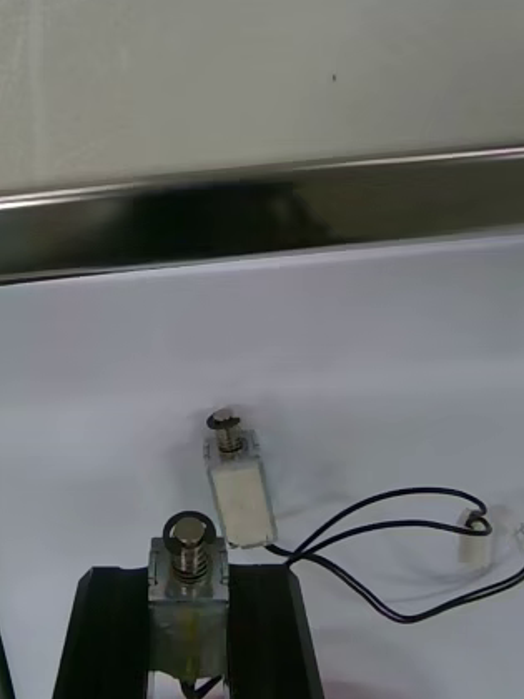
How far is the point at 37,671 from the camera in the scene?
158mm

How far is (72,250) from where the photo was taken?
0.288ft

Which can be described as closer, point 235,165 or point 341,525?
point 235,165

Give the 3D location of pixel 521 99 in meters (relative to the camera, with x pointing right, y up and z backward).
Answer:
(0.047, 0.045, -0.118)

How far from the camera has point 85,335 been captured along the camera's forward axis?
12.2 cm

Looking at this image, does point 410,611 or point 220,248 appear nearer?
point 220,248

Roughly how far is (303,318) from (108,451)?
48 mm

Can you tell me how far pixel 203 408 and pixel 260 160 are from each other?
0.164 feet

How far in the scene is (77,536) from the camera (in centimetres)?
14.2

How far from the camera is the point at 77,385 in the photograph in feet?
0.42

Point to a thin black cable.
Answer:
(405, 619)

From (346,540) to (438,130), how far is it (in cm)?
8.9

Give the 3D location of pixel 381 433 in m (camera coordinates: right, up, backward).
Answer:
(0.024, -0.017, -0.141)

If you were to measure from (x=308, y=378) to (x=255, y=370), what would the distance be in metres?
0.01

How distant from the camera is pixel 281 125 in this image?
0.11 m

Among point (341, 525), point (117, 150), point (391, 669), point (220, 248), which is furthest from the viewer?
point (391, 669)

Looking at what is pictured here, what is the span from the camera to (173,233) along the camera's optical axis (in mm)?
89

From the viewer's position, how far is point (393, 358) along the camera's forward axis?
0.13 m
